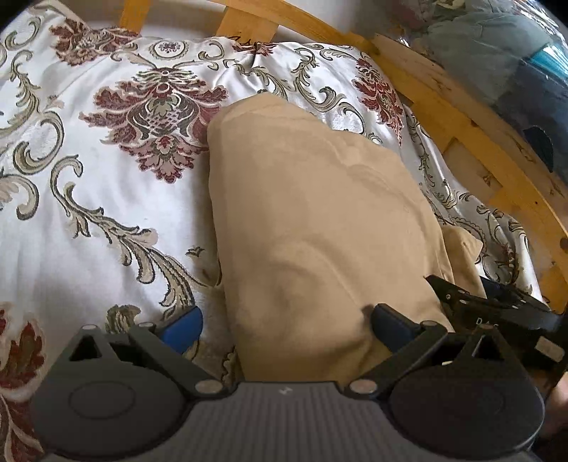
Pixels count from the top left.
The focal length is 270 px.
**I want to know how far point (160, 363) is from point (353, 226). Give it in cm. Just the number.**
13.3

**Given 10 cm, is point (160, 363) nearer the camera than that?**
yes

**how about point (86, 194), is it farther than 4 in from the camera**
yes

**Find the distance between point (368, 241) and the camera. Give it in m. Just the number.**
0.163

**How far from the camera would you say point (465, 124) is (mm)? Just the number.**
392

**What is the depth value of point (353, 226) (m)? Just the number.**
0.162

